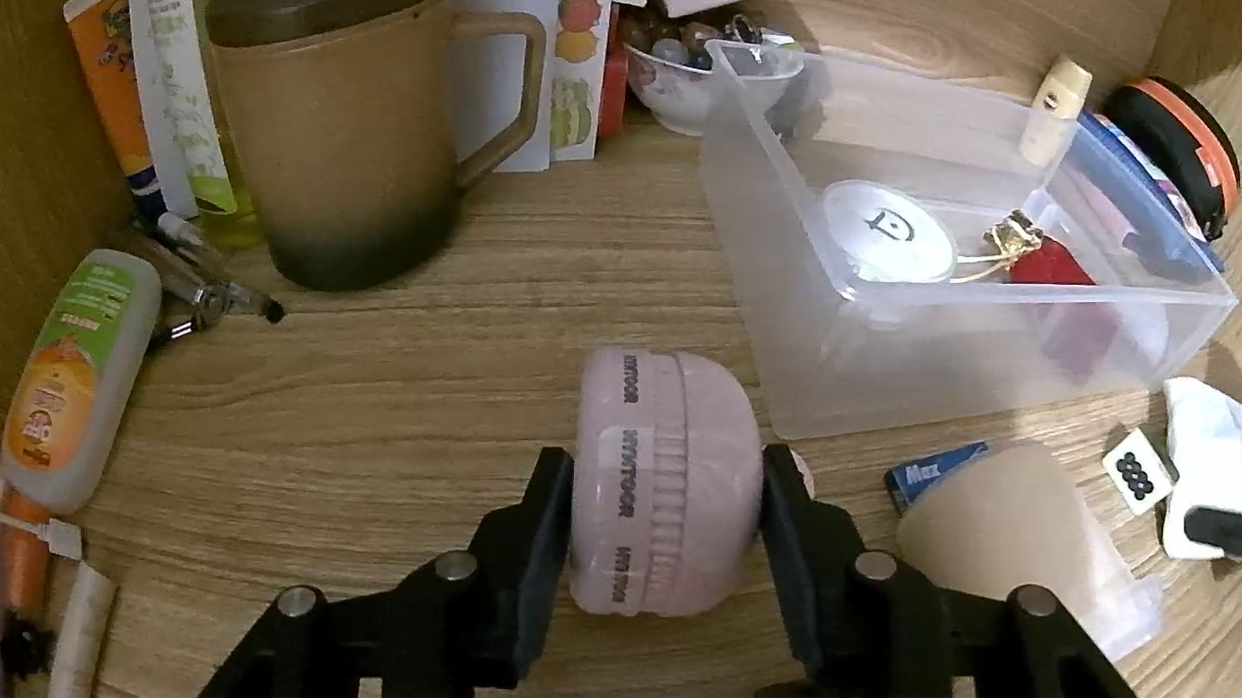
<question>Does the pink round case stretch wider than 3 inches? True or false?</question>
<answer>false</answer>
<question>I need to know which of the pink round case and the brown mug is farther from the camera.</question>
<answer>brown mug</answer>
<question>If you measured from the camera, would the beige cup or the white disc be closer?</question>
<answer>beige cup</answer>
